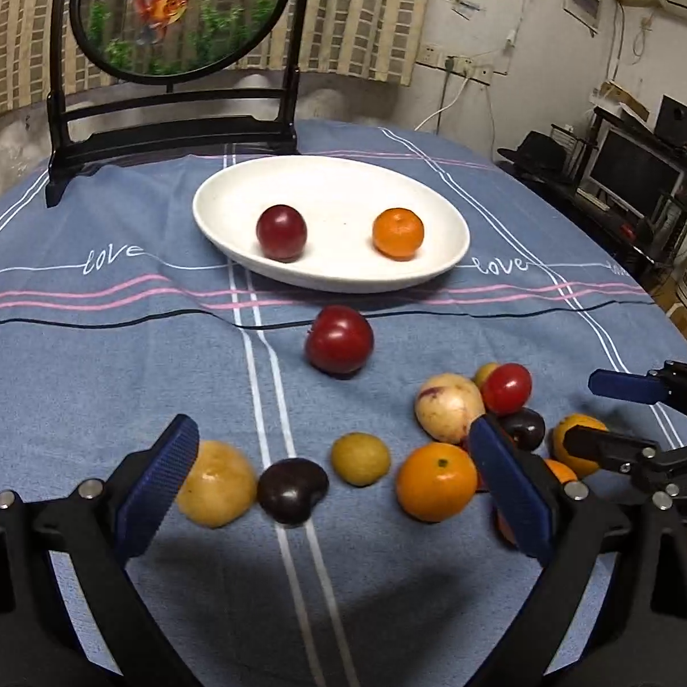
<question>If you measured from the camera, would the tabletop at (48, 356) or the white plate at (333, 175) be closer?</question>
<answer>the tabletop</answer>
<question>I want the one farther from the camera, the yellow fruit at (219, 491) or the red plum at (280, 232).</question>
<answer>the red plum</answer>
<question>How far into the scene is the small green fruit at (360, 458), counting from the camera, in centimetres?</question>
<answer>14.6 cm</answer>
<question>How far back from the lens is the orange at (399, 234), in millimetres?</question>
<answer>276 mm</answer>
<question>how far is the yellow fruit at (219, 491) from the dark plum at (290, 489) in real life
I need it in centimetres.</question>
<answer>2.9 cm</answer>
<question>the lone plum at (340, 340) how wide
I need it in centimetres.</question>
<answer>3.6 cm</answer>
